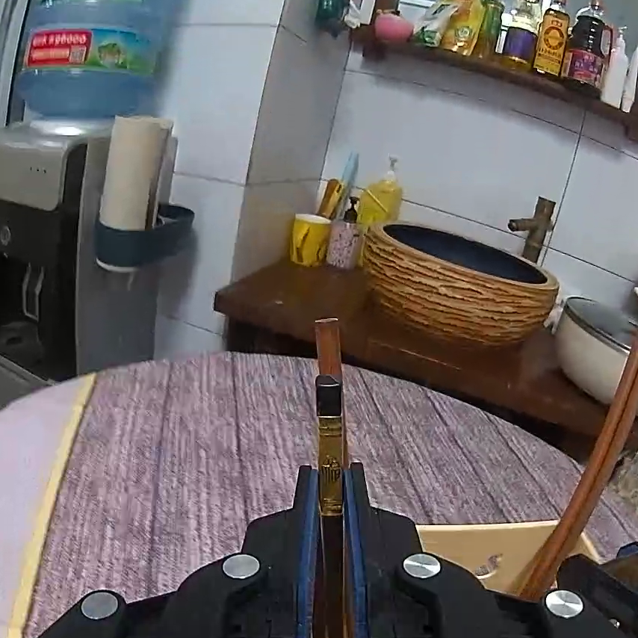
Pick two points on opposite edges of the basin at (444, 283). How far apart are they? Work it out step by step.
Real size ~ 33.4 cm
Opposite edges: (362, 255), (545, 320)
Apparent size = sqrt((545 - 362)**2 + (320 - 255)**2) = 194 px
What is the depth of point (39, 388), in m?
0.682
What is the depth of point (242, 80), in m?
0.662
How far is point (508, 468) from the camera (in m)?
0.481
